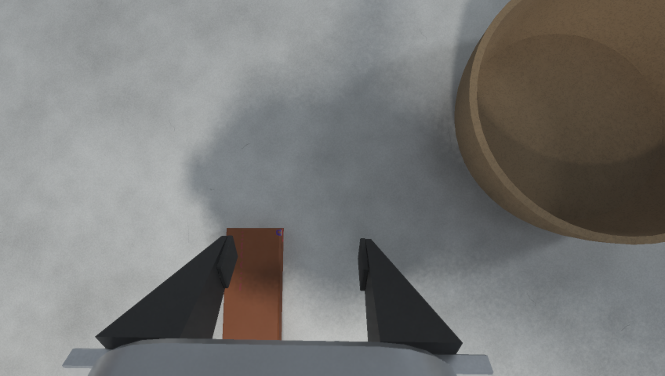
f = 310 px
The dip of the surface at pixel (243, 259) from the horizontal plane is 0 degrees.
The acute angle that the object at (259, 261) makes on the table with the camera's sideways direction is 90 degrees.
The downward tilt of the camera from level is 83 degrees.
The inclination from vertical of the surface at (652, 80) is 25 degrees.
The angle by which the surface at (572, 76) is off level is 0 degrees.
